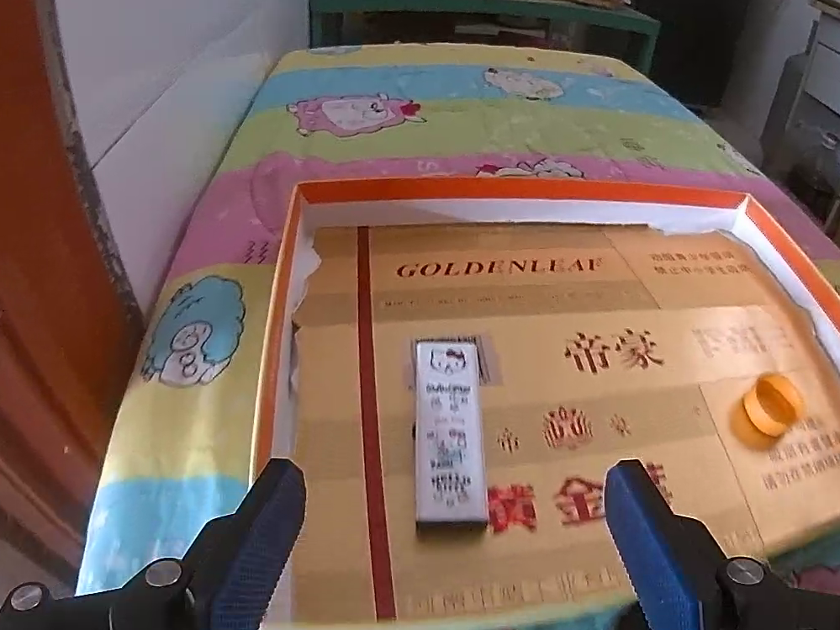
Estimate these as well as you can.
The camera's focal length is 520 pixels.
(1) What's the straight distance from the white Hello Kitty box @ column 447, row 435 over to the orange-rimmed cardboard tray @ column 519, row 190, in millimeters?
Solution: Roughly 167 millimeters in a straight line.
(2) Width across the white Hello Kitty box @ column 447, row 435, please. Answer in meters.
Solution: Around 0.025 meters, I'd say.
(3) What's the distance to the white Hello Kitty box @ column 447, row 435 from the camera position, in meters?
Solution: Roughly 0.186 meters from the viewpoint.
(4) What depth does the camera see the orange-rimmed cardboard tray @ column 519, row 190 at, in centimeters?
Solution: Close to 29.5 centimeters.
